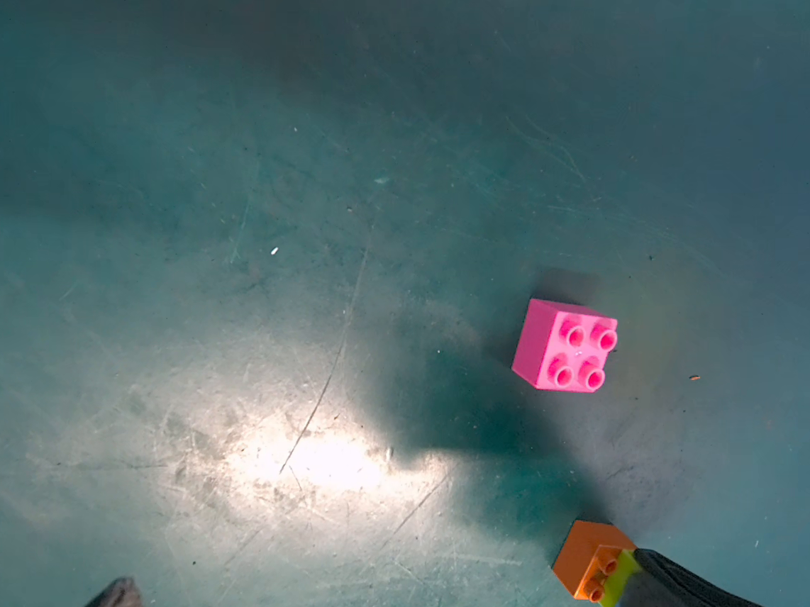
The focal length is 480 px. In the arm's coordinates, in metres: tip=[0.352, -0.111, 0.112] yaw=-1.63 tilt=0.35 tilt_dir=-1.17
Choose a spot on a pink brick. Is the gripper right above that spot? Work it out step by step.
Pink brick: at (567, 344)
Spot straight below the gripper: (305, 354)
Gap right in the image: about 0.102 m
Gap up in the image: about -0.002 m
Image right, in the arm's axes = (cos(yaw), sin(yaw)) = (cos(-1.63), sin(-1.63)) = (-0.059, -0.998)
Image up, in the arm's axes = (-sin(yaw), cos(yaw)) = (0.998, -0.059)
Move = gap right * image right + gap up * image up = 0.102 * (-0.059, -0.998) + (-0.002) * (0.998, -0.059) = (-0.008, -0.102) m
Target = tip + move = (0.352, -0.111) + (-0.008, -0.102) = (0.344, -0.213) m
Distance to move = sqrt((-0.008)^2 + (-0.102)^2) = 0.102 m
Lined up (within 0.02 m)? 0.102 >= 0.02, so no
